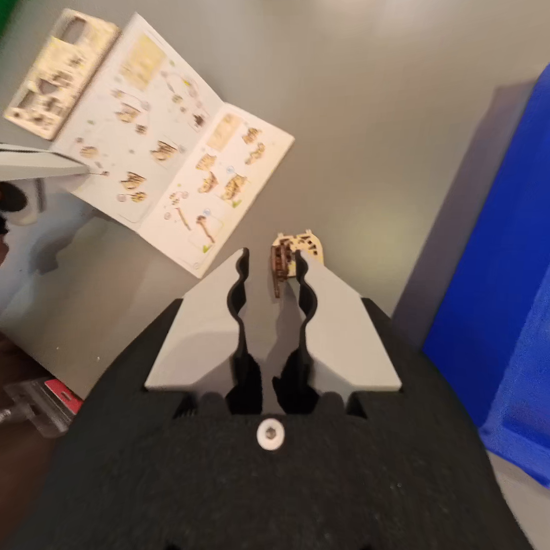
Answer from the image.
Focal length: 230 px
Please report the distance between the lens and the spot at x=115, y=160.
8.6 inches.
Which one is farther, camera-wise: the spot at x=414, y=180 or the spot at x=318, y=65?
The spot at x=318, y=65.
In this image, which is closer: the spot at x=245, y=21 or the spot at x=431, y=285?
The spot at x=431, y=285.
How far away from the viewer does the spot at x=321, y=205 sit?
8.3 inches.
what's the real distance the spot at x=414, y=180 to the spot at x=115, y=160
10.7 inches.
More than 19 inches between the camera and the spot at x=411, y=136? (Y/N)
N.
